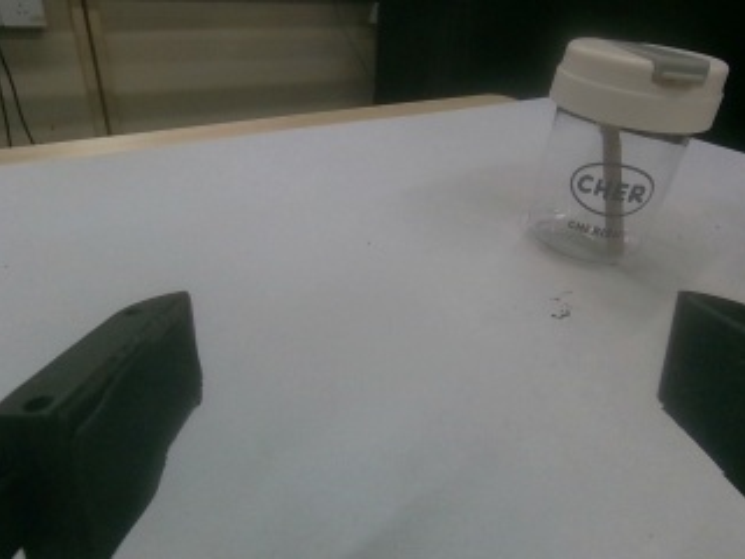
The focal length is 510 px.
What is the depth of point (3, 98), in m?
1.20
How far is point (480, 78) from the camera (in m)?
1.28
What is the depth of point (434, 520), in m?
0.16
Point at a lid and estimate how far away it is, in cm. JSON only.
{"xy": [636, 87], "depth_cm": 24.0}
